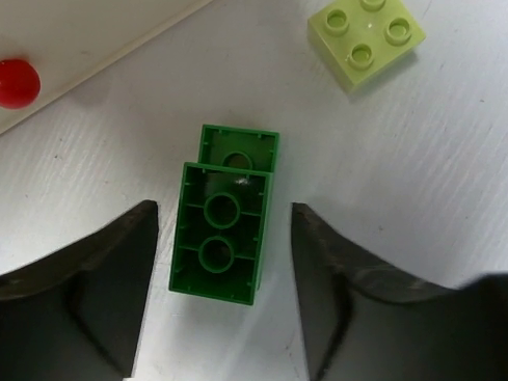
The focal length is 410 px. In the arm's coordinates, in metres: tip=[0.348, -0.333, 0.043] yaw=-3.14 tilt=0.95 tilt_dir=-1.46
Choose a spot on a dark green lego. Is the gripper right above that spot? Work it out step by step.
Dark green lego: pixel (221, 229)
Going straight down, the gripper lands at: (222, 211)
Gap right in the image ≈ -0.001 m
Gap up in the image ≈ -0.007 m
Image right, in the arm's axes = (cos(yaw), sin(yaw)) = (cos(-3.14), sin(-3.14)) = (-1.000, -0.002)
Image up, in the arm's axes = (-sin(yaw), cos(yaw)) = (0.002, -1.000)
Move = gap right × image right + gap up × image up = -0.001 × (-1.000, -0.002) + (-0.007) × (0.002, -1.000) = (0.001, 0.007) m
Goal = tip + move = (0.348, -0.333) + (0.001, 0.007) = (0.349, -0.326) m
Distance to move = √(0.001² + 0.007²) = 0.007 m
Lined up (within 0.02 m)? 0.007 < 0.02, so yes
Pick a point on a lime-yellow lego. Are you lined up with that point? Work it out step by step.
Lime-yellow lego: pixel (367, 29)
Going straight down, the gripper lands at: (222, 211)
Gap right in the image ≈ 0.053 m
Gap up in the image ≈ 0.068 m
Image right, in the arm's axes = (cos(yaw), sin(yaw)) = (cos(-3.14), sin(-3.14)) = (-1.000, -0.002)
Image up, in the arm's axes = (-sin(yaw), cos(yaw)) = (0.002, -1.000)
Move = gap right × image right + gap up × image up = 0.053 × (-1.000, -0.002) + 0.068 × (0.002, -1.000) = (-0.053, -0.068) m
Goal = tip + move = (0.348, -0.333) + (-0.053, -0.068) = (0.295, -0.401) m
Distance to move = √((-0.053)² + (-0.068)²) = 0.086 m
Lined up (within 0.02 m)? 0.086 ≥ 0.02, so no
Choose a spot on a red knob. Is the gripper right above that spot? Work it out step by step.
Red knob: pixel (11, 82)
Going straight down, the gripper lands at: (222, 211)
Gap right in the image ≈ -0.075 m
Gap up in the image ≈ 0.047 m
Image right, in the arm's axes = (cos(yaw), sin(yaw)) = (cos(-3.14), sin(-3.14)) = (-1.000, -0.002)
Image up, in the arm's axes = (-sin(yaw), cos(yaw)) = (0.002, -1.000)
Move = gap right × image right + gap up × image up = -0.075 × (-1.000, -0.002) + 0.047 × (0.002, -1.000) = (0.075, -0.047) m
Goal = tip + move = (0.348, -0.333) + (0.075, -0.047) = (0.423, -0.380) m
Distance to move = √(0.075² + (-0.047)²) = 0.089 m
Lined up (within 0.02 m)? 0.089 ≥ 0.02, so no
